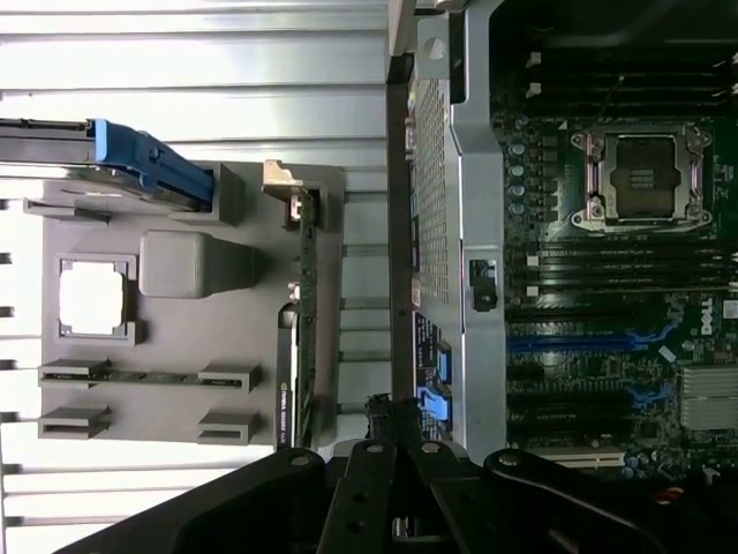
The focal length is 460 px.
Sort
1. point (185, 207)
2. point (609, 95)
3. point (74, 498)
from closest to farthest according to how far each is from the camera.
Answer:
point (185, 207), point (609, 95), point (74, 498)

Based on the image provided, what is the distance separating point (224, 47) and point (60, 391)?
0.924ft

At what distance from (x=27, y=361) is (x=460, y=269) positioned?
347mm

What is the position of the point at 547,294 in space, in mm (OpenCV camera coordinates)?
(127, 9, 320)

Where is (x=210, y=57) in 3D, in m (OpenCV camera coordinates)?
(-0.117, -0.167, 0.334)

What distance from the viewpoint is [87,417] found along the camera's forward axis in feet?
1.036

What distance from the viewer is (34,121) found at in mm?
182

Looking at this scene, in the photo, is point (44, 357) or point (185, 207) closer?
point (185, 207)

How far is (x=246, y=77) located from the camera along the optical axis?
335 millimetres

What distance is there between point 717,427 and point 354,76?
366 millimetres

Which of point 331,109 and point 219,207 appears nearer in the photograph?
point 219,207

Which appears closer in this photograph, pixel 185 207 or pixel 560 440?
pixel 185 207

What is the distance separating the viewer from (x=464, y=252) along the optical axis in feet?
0.565

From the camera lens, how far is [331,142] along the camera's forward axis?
1.104 feet

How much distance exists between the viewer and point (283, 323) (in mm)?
264

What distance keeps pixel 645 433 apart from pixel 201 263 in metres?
0.327

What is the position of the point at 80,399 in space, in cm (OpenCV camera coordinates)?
(-21.3, 8.7, 33.2)

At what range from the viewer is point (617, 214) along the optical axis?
31.8 centimetres

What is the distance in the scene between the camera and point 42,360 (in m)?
0.332

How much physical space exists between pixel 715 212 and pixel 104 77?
45.8 cm

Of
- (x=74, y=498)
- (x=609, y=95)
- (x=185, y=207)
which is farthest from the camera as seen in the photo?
(x=74, y=498)

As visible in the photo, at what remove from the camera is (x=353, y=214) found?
338mm

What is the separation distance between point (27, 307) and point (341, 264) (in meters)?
0.242
